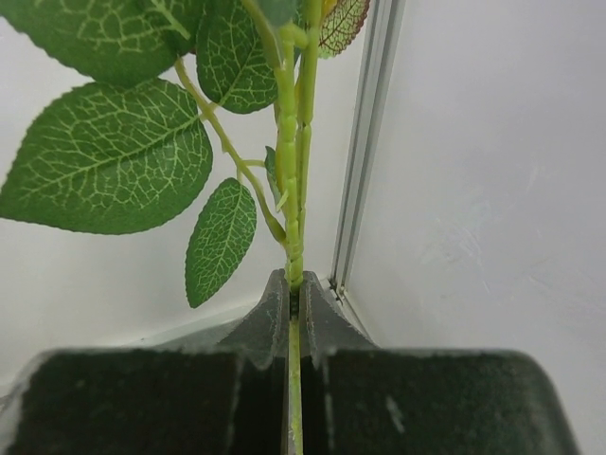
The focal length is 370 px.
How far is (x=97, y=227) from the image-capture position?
78mm

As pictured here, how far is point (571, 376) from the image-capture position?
34.6 centimetres

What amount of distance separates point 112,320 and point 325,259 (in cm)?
40.0

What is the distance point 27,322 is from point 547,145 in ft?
2.29

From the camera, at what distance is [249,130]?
486mm

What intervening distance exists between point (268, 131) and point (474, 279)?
0.32 meters

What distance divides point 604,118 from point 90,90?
338 millimetres

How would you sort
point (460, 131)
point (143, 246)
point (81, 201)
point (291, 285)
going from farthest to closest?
point (143, 246), point (460, 131), point (291, 285), point (81, 201)

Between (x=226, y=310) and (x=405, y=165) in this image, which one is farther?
(x=226, y=310)

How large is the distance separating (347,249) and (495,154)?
388 millimetres

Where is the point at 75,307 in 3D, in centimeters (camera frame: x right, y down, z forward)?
(-35.0, 12.2, 56.8)

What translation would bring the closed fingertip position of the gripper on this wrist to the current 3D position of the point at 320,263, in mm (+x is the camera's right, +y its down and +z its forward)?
(41, 49, 604)

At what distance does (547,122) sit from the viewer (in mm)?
309

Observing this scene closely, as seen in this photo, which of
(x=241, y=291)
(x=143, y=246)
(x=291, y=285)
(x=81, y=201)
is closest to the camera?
(x=81, y=201)

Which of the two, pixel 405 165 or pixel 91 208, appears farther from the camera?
pixel 405 165

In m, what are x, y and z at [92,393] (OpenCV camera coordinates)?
(-0.018, 0.015, 0.032)

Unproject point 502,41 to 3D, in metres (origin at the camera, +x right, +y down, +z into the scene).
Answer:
(0.181, -0.169, 0.330)

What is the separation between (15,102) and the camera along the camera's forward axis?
1.191 feet

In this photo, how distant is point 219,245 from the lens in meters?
0.12

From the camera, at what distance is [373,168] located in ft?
1.91

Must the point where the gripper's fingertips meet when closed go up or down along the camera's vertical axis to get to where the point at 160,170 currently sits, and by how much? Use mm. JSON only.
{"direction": "up", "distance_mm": 34}

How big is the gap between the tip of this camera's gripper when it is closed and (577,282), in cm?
29.6

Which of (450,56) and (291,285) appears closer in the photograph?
(291,285)

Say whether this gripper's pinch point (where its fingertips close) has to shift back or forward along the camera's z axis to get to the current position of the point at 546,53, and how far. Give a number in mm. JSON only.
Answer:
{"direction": "forward", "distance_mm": 148}

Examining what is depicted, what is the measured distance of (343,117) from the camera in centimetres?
53.2

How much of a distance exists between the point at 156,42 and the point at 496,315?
0.44 metres

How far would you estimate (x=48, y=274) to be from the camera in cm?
50.9
